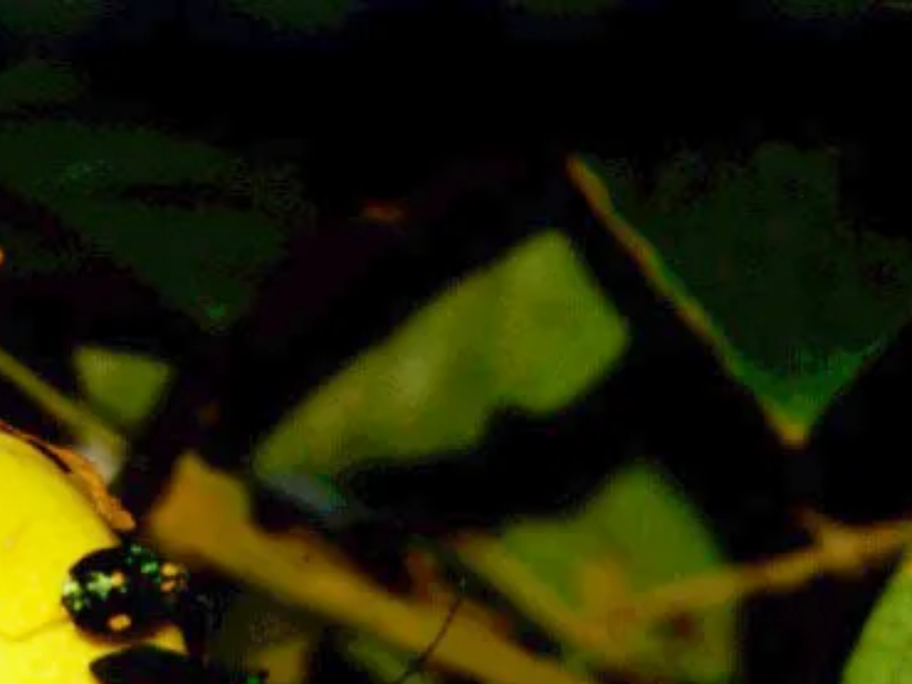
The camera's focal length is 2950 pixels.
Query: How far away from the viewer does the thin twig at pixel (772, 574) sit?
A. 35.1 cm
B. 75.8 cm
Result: A
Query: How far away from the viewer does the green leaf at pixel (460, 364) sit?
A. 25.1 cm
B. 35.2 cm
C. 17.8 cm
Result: B
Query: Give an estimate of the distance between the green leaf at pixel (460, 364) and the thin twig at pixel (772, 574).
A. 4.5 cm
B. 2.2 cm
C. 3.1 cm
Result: A
